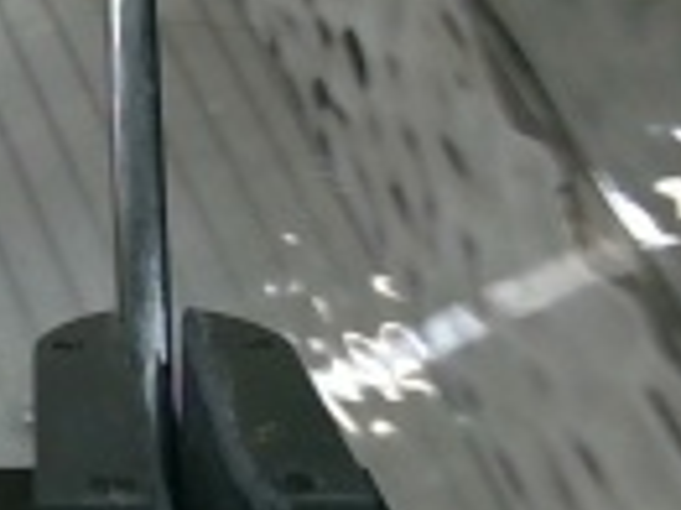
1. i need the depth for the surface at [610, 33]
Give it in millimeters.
Estimated at 227 mm.
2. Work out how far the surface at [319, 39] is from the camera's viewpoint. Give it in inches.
The depth is 9.9 in.
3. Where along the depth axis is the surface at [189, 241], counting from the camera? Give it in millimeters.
The depth is 228 mm.
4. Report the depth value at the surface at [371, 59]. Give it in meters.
0.252 m or so.
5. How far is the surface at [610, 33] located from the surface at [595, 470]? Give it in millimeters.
approx 81 mm
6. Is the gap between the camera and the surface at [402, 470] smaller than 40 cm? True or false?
True.
